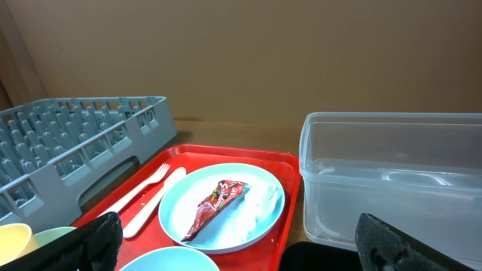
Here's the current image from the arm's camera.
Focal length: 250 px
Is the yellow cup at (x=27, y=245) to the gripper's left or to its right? Left.
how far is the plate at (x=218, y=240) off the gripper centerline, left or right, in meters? Left: 0.027 m.
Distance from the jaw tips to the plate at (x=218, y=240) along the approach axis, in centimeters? 15.6 cm.
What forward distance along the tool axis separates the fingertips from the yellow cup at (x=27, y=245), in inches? 3.6 in.
